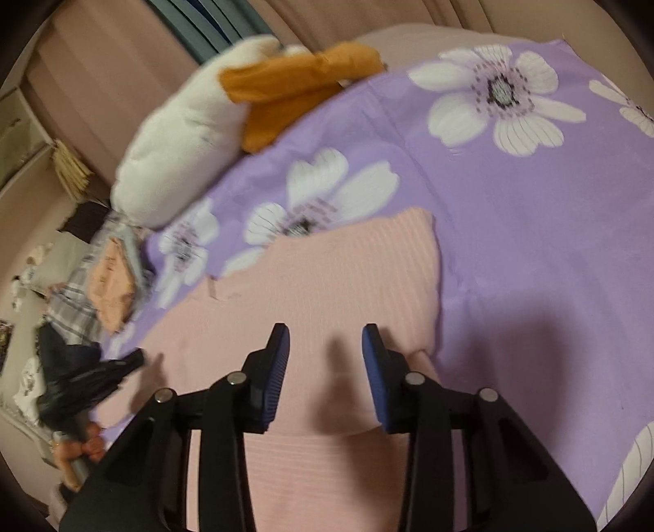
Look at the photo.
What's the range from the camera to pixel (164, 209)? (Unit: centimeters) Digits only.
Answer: 40.8
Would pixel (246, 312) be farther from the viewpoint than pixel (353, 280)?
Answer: Yep.
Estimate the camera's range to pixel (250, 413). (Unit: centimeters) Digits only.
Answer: 6.7
